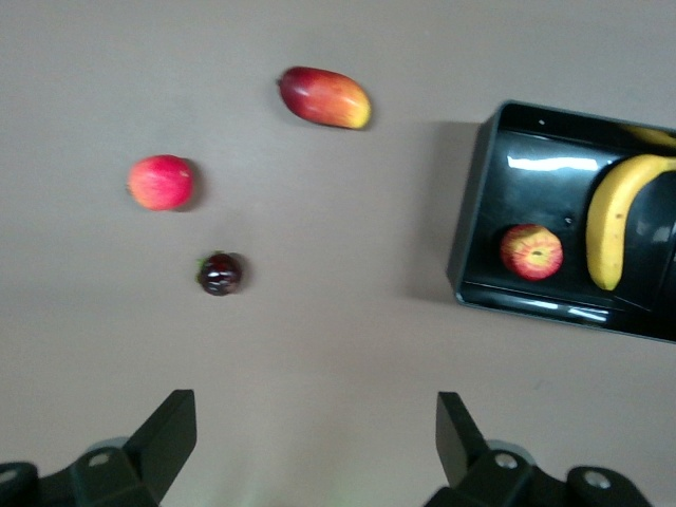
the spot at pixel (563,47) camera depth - 532 mm
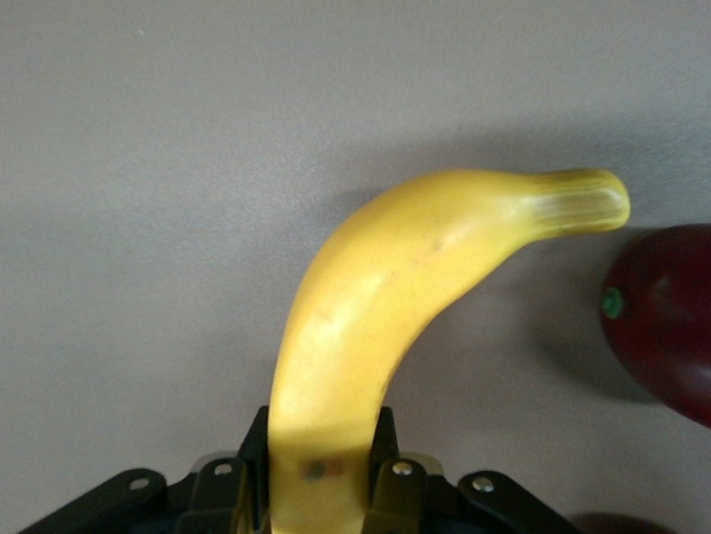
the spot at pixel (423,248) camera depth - 119 mm
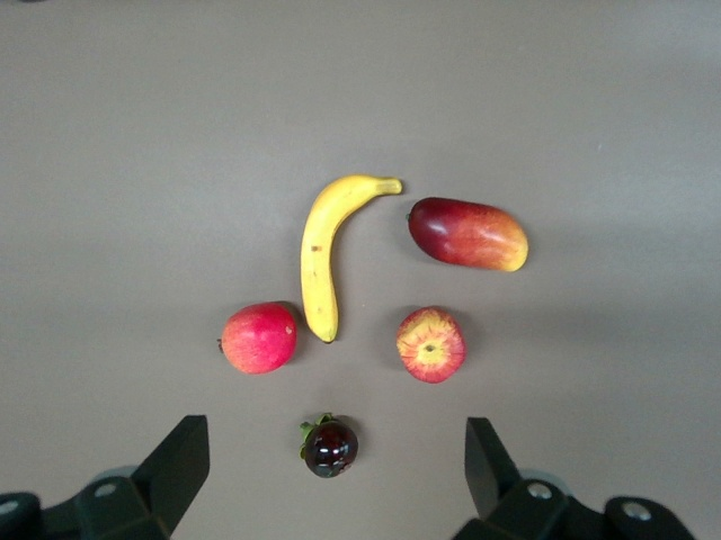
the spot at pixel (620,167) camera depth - 439 mm
